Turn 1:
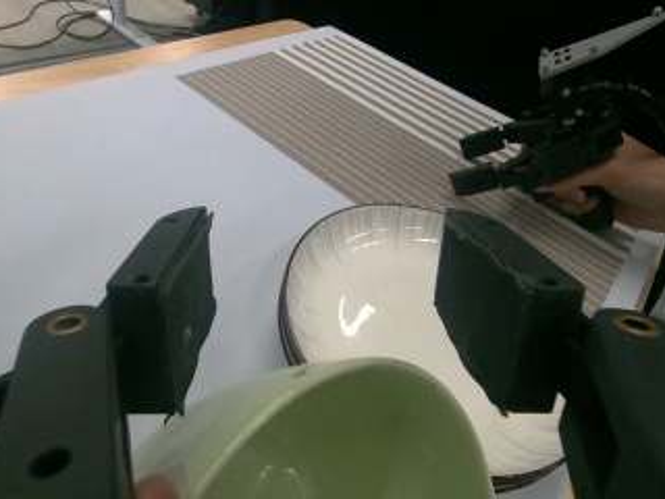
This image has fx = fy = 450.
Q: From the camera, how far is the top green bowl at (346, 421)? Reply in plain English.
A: Depth: 14.4 cm.
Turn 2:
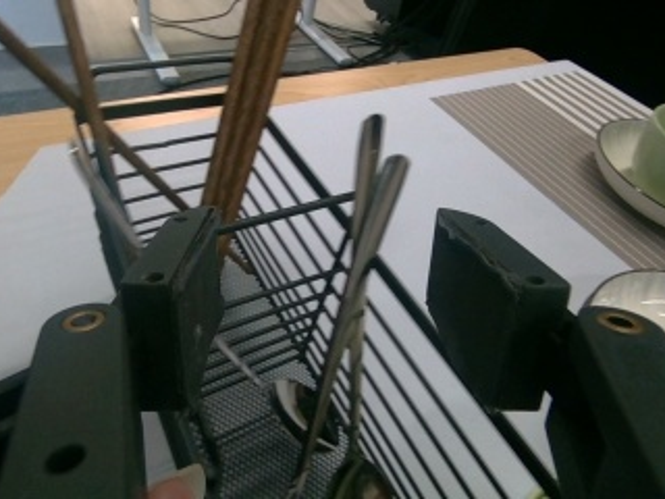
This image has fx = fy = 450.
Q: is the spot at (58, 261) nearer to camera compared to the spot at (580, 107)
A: Yes.
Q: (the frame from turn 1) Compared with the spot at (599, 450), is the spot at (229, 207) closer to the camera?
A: No.
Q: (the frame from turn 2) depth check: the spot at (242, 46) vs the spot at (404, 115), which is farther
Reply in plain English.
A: The spot at (404, 115).
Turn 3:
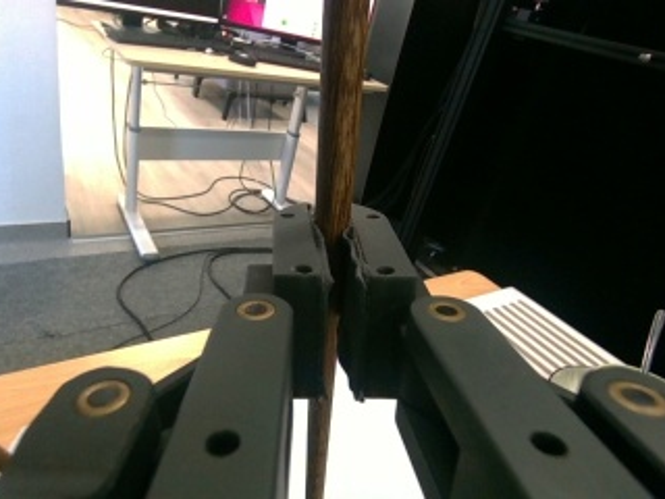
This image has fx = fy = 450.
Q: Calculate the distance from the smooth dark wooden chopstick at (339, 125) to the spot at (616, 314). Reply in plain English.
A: About 151.7 cm.
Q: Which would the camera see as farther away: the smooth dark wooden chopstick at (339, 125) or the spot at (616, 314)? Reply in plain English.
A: The spot at (616, 314) is more distant.
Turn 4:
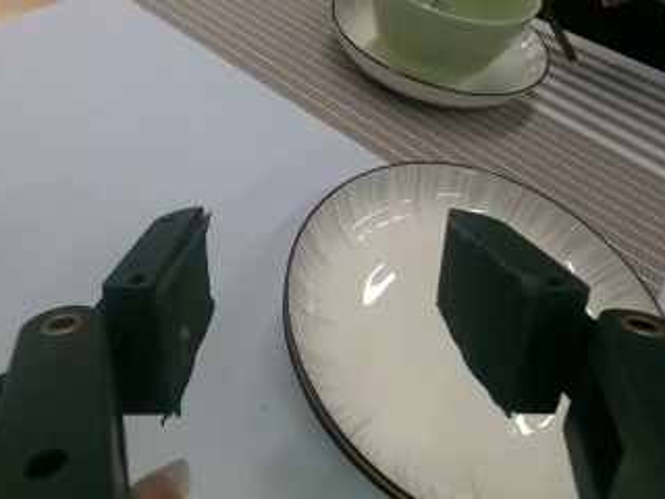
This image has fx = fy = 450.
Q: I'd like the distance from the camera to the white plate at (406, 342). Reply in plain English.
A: It's 22.2 cm away.
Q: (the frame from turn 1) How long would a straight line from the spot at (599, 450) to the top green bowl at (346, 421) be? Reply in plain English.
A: 8.7 cm
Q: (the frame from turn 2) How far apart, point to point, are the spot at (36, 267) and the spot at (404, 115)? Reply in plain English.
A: I'd say 37.5 cm.
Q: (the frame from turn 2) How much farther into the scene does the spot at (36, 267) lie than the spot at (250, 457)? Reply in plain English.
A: Something like 4.3 cm.
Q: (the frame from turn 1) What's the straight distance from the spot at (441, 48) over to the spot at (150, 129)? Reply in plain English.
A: 118.7 cm or so.
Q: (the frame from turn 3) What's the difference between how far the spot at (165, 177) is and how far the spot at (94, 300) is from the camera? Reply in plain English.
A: The spot at (165, 177) sits 91.4 cm further back.
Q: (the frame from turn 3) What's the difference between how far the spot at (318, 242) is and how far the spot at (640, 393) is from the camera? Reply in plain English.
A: The gap is 3.5 cm.
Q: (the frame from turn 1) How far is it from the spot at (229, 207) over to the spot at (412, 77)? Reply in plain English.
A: Estimated: 37.1 cm.
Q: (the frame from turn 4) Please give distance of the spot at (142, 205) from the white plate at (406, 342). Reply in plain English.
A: The distance is about 16.4 cm.
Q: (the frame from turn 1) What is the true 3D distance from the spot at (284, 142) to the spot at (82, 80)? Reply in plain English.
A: About 22.2 cm apart.
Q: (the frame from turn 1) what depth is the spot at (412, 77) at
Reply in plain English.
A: Around 60.5 cm.
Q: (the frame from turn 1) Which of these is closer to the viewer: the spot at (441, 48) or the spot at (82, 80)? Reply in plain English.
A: The spot at (82, 80).
